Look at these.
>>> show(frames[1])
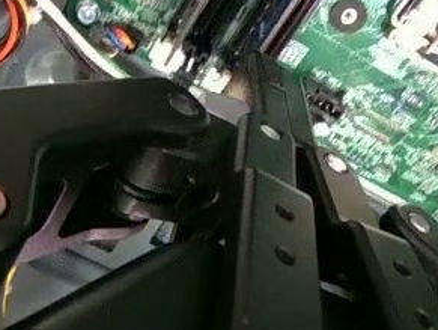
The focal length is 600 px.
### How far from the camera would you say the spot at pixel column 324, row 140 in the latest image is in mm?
About 215 mm.

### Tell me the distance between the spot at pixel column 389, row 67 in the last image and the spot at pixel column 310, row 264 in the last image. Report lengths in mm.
Just about 128 mm.

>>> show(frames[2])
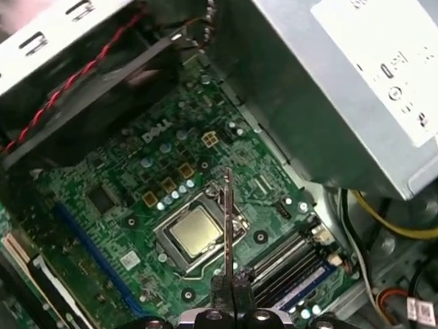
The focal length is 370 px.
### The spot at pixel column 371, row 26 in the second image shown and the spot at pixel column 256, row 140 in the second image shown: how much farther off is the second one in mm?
Roughly 140 mm farther from the camera.

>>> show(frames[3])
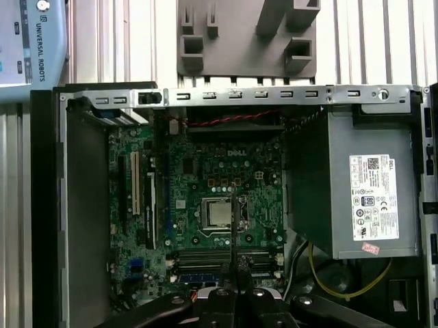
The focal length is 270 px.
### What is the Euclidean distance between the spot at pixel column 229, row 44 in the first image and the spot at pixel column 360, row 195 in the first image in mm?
My estimate is 84 mm.

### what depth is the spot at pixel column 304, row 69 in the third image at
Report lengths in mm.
About 402 mm from the camera.

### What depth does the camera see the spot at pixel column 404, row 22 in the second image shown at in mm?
I'd say 163 mm.

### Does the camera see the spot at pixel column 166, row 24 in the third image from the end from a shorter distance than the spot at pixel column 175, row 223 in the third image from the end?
no

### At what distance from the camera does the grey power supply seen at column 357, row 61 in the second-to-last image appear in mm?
About 162 mm.

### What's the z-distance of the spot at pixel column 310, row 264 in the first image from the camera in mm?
The camera is 88 mm from the spot at pixel column 310, row 264 in the first image.

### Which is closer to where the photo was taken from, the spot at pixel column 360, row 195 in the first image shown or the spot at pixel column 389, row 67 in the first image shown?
The nearer one is the spot at pixel column 360, row 195 in the first image shown.

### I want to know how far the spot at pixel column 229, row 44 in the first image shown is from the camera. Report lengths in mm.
Depth: 191 mm.

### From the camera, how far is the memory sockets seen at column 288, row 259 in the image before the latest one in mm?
299 mm, roughly.

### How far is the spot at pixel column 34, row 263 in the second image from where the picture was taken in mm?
223 mm.

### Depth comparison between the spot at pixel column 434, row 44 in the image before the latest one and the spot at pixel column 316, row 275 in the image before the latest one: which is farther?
The spot at pixel column 316, row 275 in the image before the latest one is further.

